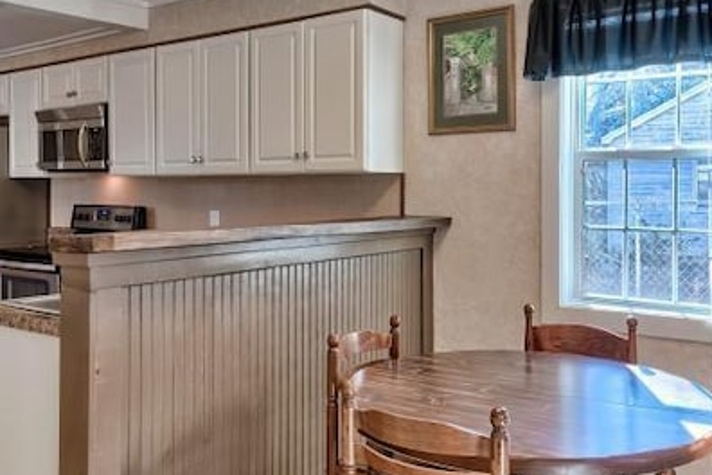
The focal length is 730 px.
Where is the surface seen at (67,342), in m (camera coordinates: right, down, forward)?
(-0.83, 0.30, 2.10)

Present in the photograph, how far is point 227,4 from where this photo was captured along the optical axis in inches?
160

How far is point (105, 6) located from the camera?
426 centimetres

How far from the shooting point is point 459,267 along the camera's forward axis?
141 inches

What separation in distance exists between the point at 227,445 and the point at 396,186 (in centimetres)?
174

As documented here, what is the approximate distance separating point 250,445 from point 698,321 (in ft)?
6.04

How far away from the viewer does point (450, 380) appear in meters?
2.25

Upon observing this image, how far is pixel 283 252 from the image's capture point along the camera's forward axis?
107 inches

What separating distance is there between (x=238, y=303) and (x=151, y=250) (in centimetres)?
46

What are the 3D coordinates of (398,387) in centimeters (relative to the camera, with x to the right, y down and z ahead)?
(13, 45, 217)

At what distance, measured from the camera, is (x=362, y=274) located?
319cm

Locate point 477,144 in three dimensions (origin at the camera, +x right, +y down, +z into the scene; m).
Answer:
(0.59, -0.45, 3.51)

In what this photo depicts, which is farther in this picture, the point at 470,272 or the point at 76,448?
the point at 470,272

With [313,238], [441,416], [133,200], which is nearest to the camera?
[441,416]

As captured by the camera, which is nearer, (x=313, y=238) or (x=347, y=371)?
(x=347, y=371)

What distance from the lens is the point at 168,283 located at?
2285mm

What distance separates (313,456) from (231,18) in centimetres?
243

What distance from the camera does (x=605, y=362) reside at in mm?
2480

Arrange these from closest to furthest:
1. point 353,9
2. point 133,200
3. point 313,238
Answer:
point 313,238 → point 353,9 → point 133,200

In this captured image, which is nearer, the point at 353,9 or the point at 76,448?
the point at 76,448

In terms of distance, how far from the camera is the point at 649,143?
311 centimetres

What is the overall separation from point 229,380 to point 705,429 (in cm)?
152

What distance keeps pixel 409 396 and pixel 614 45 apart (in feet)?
5.95
